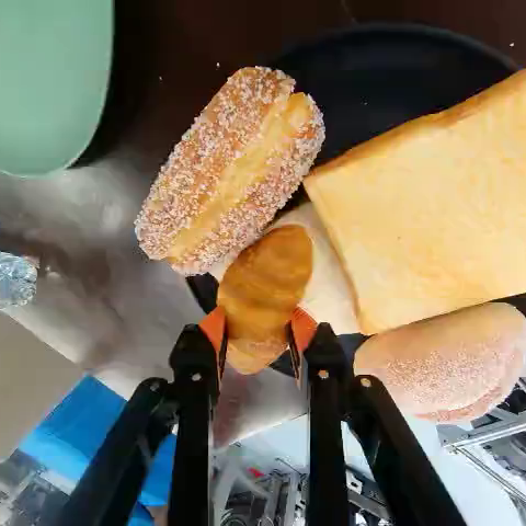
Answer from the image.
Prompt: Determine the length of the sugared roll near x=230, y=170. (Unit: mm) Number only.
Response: 117

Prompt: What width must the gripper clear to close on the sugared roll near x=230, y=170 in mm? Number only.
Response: 59

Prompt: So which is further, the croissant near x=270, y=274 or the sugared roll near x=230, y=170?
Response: croissant

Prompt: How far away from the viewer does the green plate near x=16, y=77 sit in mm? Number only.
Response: 193

